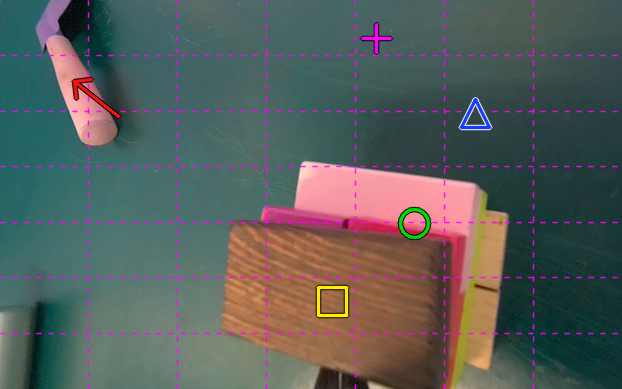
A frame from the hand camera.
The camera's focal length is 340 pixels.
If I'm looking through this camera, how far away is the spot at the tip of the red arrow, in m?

About 0.273 m

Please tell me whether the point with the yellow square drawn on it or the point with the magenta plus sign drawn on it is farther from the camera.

The point with the magenta plus sign drawn on it

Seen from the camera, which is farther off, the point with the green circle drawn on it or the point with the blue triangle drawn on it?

The point with the blue triangle drawn on it

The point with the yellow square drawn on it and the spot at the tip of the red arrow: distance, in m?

About 0.288 m

